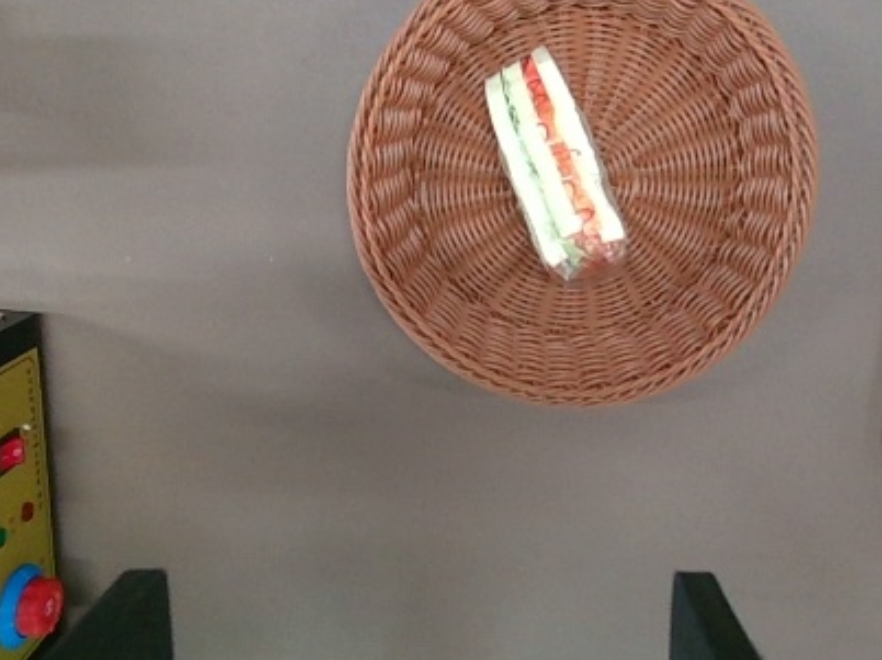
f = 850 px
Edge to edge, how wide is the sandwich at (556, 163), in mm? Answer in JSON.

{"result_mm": 51}

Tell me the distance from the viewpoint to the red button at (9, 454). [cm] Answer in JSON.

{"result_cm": 58.4}

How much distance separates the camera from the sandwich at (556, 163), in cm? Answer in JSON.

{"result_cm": 48.8}

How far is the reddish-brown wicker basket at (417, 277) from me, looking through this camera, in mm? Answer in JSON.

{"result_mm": 576}

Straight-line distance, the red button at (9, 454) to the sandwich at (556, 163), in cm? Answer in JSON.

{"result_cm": 42.4}

